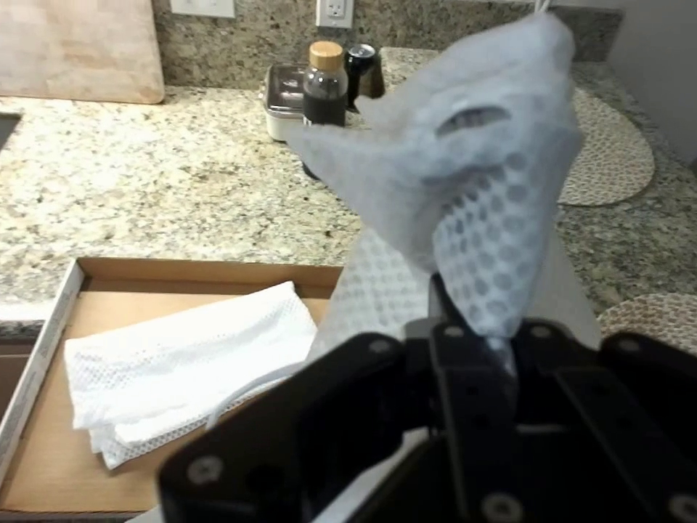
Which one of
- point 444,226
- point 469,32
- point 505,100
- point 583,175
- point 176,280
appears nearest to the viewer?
point 505,100

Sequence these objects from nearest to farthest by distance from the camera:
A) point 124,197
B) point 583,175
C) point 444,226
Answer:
point 444,226 → point 583,175 → point 124,197

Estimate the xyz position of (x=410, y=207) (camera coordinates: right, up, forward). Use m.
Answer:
(0.017, 0.015, 0.143)

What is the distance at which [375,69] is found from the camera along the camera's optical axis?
1.075m

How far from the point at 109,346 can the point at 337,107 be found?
497 millimetres

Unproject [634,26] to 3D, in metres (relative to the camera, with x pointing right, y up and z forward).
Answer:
(0.598, 0.491, 1.085)

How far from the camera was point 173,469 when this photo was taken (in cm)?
8.6

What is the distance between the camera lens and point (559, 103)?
0.385 feet

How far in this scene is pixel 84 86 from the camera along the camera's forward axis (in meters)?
1.063

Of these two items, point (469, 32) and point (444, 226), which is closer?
point (444, 226)

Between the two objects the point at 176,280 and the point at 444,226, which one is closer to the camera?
the point at 444,226

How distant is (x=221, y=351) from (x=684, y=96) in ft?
3.941

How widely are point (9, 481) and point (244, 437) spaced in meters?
0.614

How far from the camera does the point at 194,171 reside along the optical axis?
95.4 centimetres

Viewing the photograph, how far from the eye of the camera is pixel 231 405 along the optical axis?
24.67 inches

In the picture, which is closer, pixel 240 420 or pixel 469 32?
pixel 240 420

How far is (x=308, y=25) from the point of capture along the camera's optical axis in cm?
105.7

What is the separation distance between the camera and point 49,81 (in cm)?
105.4

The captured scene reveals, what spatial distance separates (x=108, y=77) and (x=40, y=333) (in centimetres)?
60.2

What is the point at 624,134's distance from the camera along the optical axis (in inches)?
36.24

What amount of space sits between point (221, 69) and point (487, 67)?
1.096 m

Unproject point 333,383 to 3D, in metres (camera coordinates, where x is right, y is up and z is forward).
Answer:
(-0.003, -0.025, 0.108)
